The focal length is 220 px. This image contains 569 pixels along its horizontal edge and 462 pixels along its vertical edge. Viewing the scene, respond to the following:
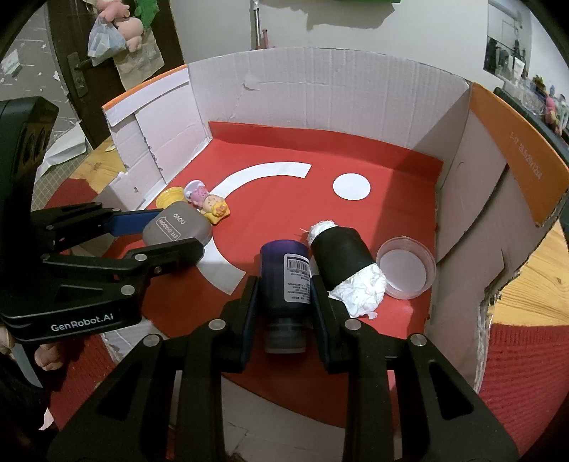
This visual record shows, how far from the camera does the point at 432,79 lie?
107mm

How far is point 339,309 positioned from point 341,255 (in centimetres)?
3.3

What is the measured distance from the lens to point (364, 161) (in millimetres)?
191

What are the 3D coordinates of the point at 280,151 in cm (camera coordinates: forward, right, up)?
(21.9, -0.4, 7.6)

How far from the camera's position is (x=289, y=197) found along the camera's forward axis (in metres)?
0.180

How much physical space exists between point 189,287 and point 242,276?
3.9cm

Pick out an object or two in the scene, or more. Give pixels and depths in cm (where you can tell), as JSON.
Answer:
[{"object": "clear plastic lid", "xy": [405, 269]}, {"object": "dark purple bottle", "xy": [284, 273], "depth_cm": 10.4}]

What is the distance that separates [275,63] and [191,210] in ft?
0.479

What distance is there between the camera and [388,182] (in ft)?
0.572

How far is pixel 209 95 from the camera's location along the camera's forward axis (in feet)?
0.649

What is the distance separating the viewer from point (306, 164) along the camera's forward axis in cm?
20.3

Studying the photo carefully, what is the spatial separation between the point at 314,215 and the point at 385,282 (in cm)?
7.8

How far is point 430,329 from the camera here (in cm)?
9.8

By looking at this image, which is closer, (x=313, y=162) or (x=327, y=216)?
(x=327, y=216)

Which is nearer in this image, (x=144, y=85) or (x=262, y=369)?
(x=262, y=369)

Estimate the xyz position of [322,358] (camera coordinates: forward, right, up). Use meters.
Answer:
(0.068, 0.014, -0.048)

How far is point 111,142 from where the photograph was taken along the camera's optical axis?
0.375 meters

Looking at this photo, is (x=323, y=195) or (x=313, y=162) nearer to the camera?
(x=323, y=195)
